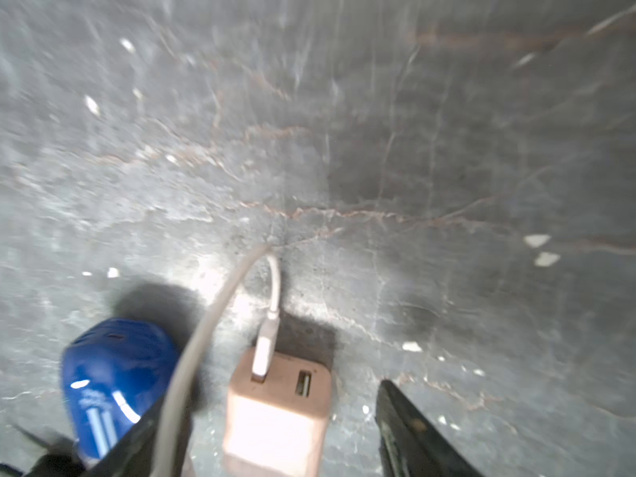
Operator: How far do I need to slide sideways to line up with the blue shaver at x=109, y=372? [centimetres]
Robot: 7.2 cm to the left.
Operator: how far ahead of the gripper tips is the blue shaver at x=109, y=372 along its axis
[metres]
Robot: 0.011 m.
